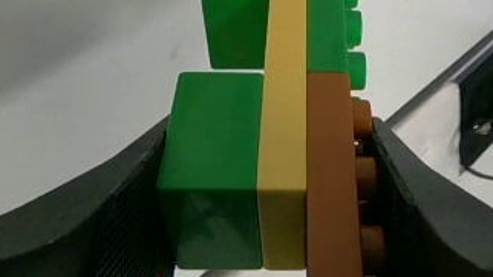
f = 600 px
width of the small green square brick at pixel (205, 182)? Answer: 1.9 centimetres.
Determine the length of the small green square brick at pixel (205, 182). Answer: 4.0 centimetres.
